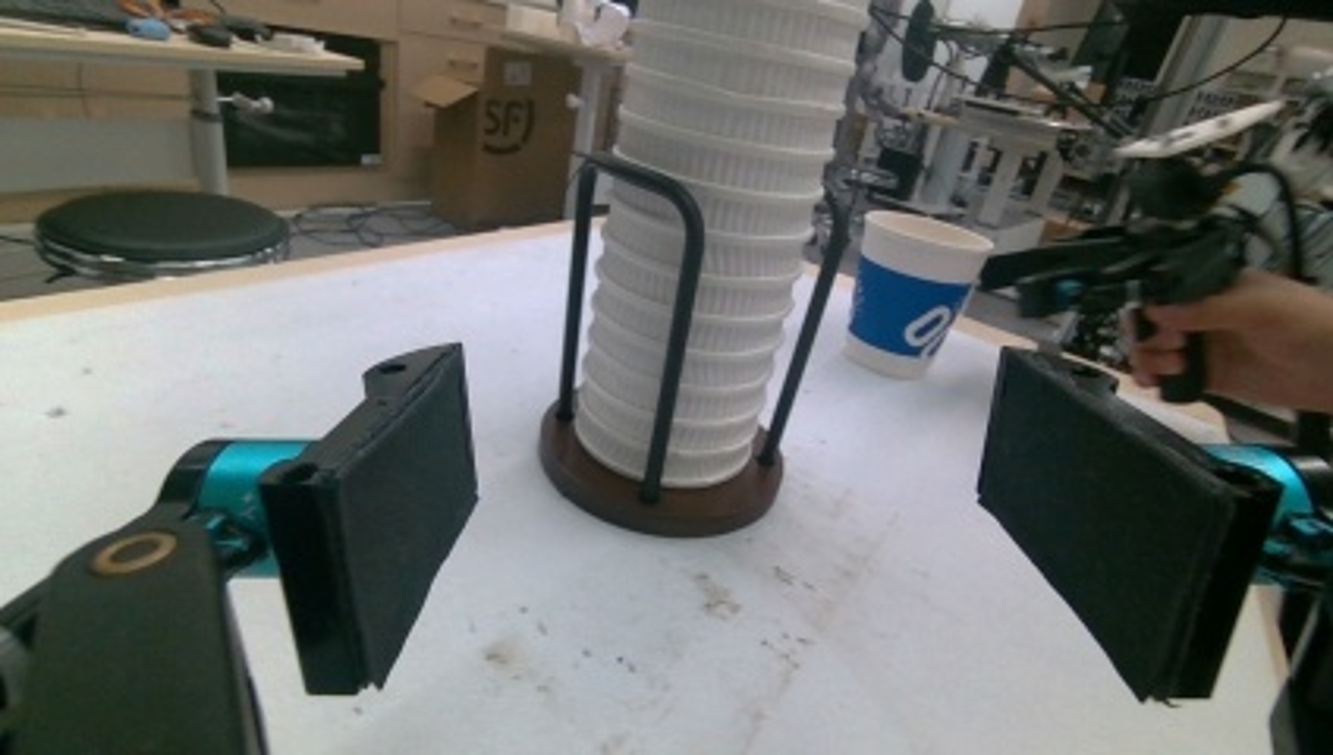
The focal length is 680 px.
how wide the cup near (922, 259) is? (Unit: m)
Approx. 0.061 m.
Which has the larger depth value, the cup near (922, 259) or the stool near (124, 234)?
The stool.
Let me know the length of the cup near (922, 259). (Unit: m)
Approx. 0.111 m.
